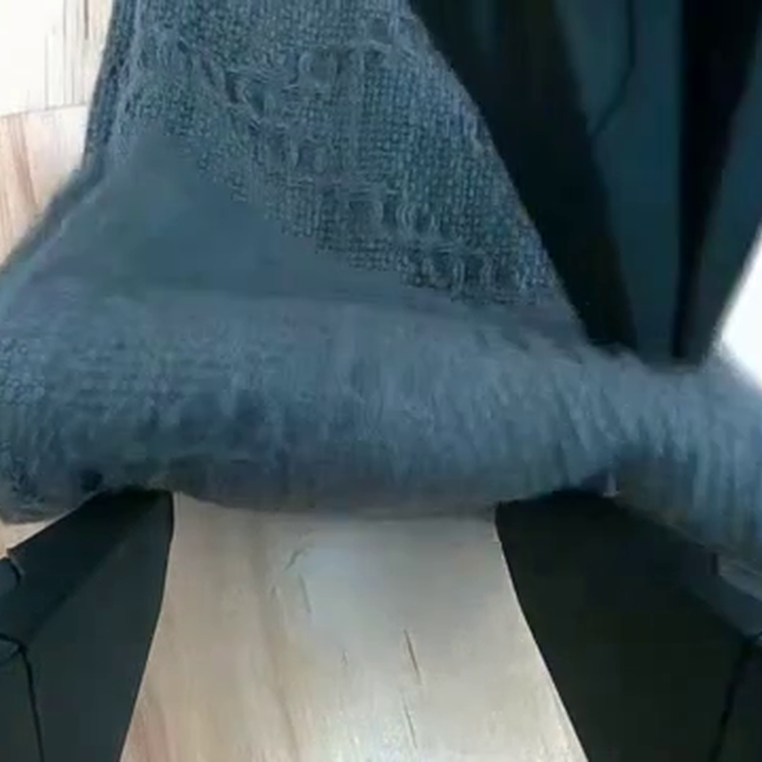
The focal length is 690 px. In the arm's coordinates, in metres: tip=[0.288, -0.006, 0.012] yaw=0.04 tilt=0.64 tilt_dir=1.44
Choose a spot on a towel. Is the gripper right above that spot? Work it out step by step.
Towel: pixel (305, 318)
Going straight down, the gripper lands at: (345, 499)
Error right in the picture ≈ -0.009 m
Error up in the picture ≈ 0.023 m
Picture right, in the arm's axes = (cos(yaw), sin(yaw)) = (cos(0.04), sin(0.04)) = (0.999, 0.040)
Picture up, in the arm's axes = (-sin(yaw), cos(yaw)) = (-0.040, 0.999)
Move = error right × picture right + error up × picture up = -0.009 × (0.999, 0.040) + 0.023 × (-0.040, 0.999) = (-0.010, 0.023) m
Target = tip + move = (0.288, -0.006) + (-0.010, 0.023) = (0.278, 0.017) m
Distance to move = √((-0.010)² + 0.023²) = 0.025 m
Lined up (within 0.02 m)? 0.025 ≥ 0.02, so no
